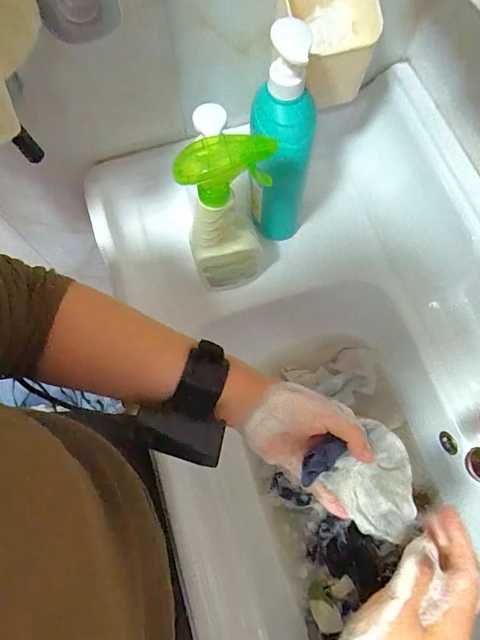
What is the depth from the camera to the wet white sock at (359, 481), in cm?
34.0
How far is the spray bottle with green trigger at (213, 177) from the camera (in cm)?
44.8
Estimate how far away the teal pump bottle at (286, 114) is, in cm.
47.6
